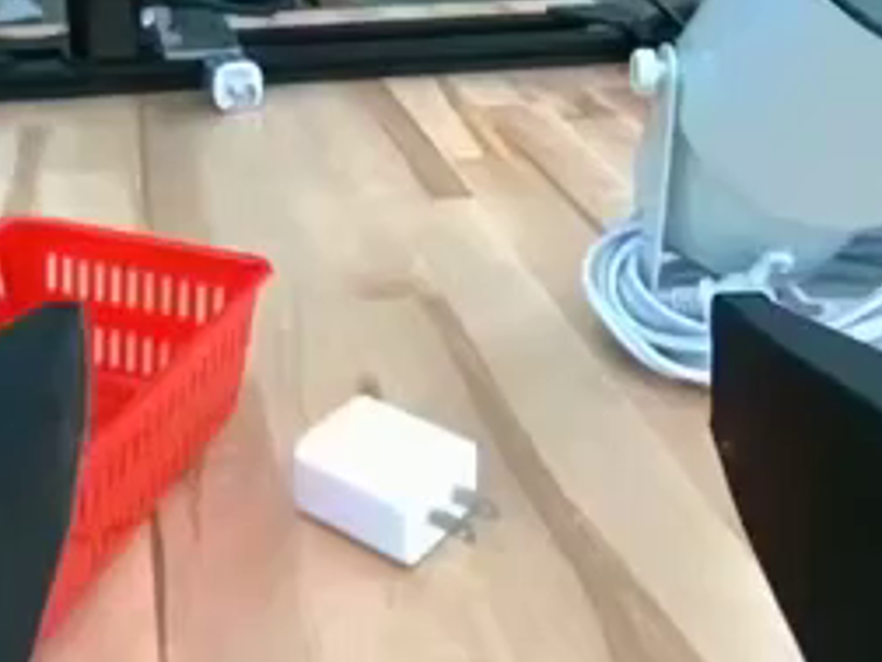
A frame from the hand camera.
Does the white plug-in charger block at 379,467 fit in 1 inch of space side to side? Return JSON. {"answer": false}
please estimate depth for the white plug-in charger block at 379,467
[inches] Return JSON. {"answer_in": 13.4}
